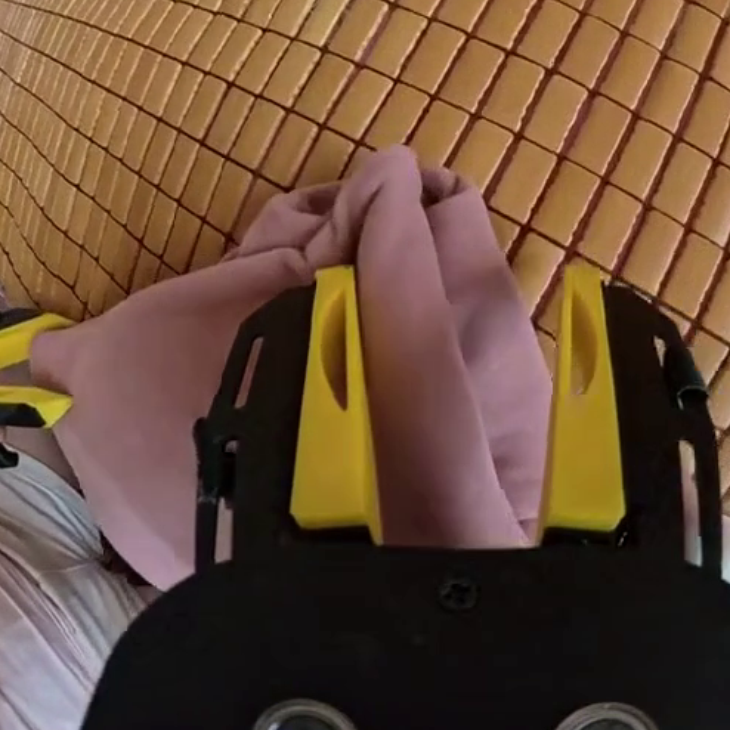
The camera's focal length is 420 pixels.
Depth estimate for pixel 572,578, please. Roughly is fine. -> 5cm
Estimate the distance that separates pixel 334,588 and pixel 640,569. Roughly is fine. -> 4cm
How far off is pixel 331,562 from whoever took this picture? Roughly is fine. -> 6cm
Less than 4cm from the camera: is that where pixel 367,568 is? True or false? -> False
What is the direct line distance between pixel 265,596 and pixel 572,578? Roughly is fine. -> 4cm
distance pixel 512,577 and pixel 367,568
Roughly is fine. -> 2cm
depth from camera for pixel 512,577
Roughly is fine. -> 5cm
